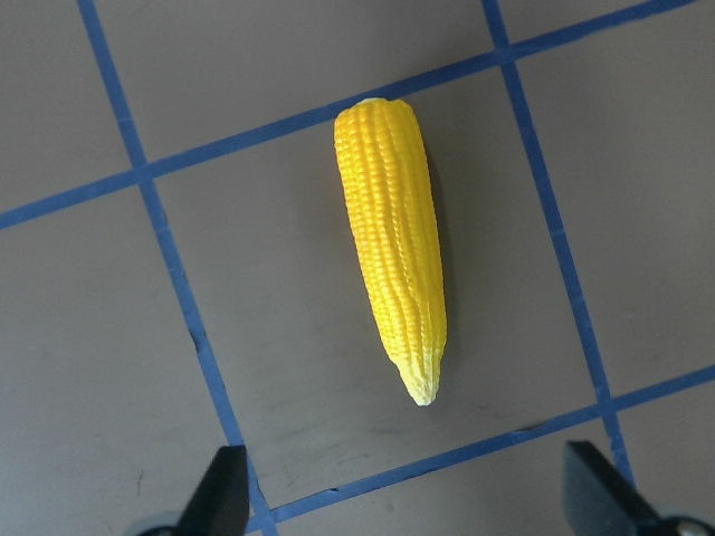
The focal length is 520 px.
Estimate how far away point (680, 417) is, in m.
0.347
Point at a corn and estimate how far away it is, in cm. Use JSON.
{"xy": [378, 139], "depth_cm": 28.2}
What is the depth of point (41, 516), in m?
0.342
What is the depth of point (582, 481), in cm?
13.2
